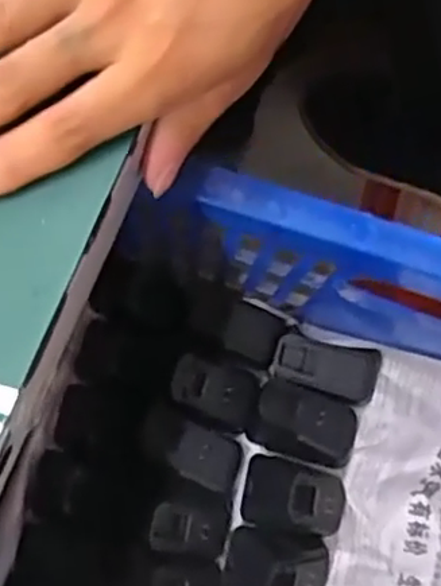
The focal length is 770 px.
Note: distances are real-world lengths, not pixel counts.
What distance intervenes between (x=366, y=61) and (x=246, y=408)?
0.306m

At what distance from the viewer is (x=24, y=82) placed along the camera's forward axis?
0.842 ft

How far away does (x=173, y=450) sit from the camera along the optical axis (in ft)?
1.619

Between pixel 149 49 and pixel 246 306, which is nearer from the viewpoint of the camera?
pixel 149 49

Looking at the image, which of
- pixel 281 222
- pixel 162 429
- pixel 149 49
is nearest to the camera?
pixel 149 49

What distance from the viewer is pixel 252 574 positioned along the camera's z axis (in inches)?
19.97

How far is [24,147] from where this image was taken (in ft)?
0.845

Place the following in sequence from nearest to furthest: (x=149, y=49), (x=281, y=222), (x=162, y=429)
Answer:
1. (x=149, y=49)
2. (x=281, y=222)
3. (x=162, y=429)

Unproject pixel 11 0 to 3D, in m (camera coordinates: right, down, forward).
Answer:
(-0.073, -0.102, 0.257)

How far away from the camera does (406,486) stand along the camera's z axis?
538 millimetres

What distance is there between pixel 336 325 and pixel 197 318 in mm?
94

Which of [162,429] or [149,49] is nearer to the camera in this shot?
[149,49]

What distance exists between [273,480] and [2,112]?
1.104ft

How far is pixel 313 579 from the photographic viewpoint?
0.518m

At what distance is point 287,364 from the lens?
1.736 feet

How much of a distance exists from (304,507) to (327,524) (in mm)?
28

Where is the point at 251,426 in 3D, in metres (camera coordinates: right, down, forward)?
(0.020, 0.089, 0.540)

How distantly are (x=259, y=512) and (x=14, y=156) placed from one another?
1.089 feet

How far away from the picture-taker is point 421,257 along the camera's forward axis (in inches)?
14.55

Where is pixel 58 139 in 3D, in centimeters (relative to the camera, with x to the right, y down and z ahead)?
(-5.6, -5.3, 25.8)

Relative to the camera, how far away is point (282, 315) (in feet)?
1.768

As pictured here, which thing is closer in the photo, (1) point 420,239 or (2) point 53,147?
(2) point 53,147

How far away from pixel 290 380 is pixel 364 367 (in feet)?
0.160
